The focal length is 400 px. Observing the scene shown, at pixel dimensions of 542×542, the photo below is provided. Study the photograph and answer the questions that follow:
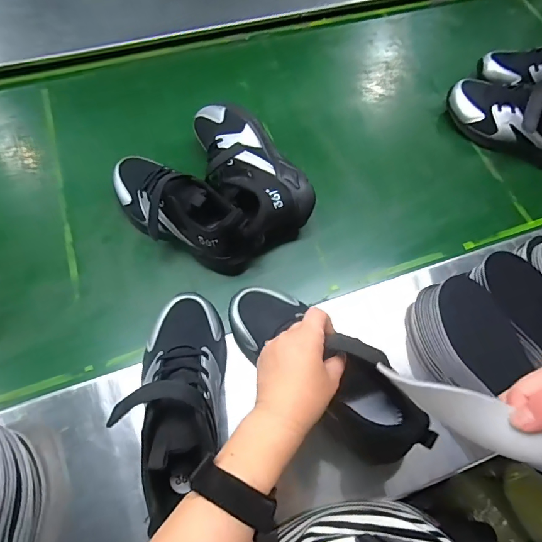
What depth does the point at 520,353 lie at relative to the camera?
1.484 feet

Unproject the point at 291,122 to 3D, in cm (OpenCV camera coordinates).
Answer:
(3.5, -25.4, 68.5)

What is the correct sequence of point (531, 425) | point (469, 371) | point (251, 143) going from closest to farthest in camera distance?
point (531, 425) < point (469, 371) < point (251, 143)

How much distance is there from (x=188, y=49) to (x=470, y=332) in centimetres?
66.6

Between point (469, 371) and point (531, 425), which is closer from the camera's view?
point (531, 425)

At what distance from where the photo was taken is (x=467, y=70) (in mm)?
727

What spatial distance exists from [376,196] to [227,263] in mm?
258

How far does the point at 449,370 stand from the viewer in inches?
18.02

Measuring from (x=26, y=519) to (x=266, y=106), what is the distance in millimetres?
649

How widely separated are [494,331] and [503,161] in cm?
34.2

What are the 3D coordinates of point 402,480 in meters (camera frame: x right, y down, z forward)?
(0.156, 0.249, 0.476)

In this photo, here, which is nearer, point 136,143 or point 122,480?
point 122,480

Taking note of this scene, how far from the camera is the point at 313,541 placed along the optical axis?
0.317 meters

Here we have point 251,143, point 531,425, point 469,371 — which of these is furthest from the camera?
point 251,143

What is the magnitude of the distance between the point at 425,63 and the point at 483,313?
52.2cm

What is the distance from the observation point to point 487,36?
769 mm

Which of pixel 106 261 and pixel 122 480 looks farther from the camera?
pixel 106 261

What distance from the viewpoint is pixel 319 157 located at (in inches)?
25.84

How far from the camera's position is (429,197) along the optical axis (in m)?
0.626

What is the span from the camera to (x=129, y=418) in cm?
45.8

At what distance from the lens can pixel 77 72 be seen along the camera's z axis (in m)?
0.709

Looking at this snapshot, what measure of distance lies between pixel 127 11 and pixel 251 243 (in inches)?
24.04

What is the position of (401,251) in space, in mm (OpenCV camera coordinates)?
(191, -29, 587)
